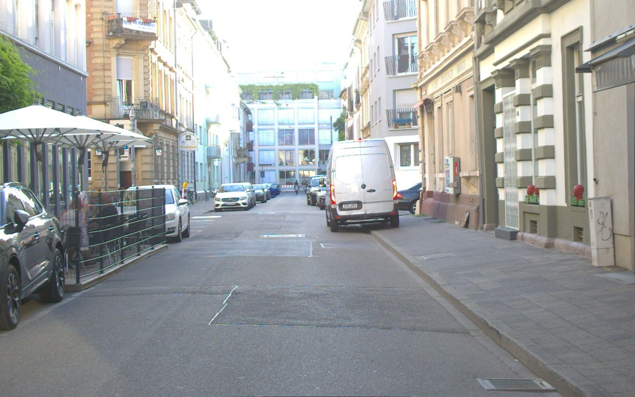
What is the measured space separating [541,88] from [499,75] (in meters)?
4.28

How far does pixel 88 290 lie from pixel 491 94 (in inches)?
548

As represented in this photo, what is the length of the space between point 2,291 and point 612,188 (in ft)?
29.5

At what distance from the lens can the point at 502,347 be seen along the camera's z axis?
11.4 metres

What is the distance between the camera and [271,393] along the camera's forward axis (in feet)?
28.3

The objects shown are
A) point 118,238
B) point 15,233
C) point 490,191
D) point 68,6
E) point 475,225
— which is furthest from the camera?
point 68,6

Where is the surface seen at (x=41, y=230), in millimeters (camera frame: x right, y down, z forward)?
(-3295, 425, 13616)

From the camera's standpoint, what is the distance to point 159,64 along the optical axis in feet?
184

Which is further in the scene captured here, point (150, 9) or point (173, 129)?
point (173, 129)

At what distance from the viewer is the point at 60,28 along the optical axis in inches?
1343

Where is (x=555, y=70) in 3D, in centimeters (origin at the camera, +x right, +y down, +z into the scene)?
(417, -214, 1972)

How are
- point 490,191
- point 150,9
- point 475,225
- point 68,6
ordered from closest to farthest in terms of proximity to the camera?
point 490,191
point 475,225
point 68,6
point 150,9

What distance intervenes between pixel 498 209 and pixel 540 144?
5245 millimetres

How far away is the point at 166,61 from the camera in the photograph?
192ft

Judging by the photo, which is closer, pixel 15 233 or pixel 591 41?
pixel 15 233

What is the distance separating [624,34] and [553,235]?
5.36 m

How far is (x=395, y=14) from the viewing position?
2203 inches

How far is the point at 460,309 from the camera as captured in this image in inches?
573

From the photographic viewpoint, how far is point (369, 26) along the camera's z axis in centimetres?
7298

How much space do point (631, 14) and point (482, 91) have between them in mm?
13941

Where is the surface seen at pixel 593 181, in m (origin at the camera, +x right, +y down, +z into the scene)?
(4.52, -0.21, 18.46)

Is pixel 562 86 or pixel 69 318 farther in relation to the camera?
pixel 562 86

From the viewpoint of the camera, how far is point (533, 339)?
11140mm
